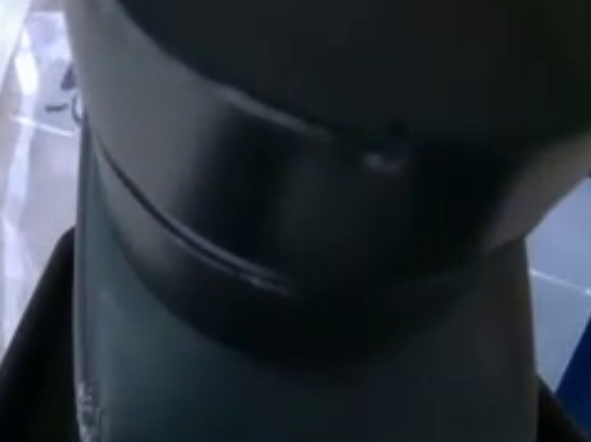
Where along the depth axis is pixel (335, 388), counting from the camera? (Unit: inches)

Looks like 2.6 inches.

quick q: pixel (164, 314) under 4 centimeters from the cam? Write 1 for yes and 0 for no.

0

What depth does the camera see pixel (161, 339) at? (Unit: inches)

Roughly 2.6 inches.

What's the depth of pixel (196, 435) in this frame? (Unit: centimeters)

I'd say 6.4 centimeters.

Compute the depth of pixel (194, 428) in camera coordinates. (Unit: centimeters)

It's roughly 6.4 centimeters from the lens.

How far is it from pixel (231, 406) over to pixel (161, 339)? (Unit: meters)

That's roughly 0.008 meters.

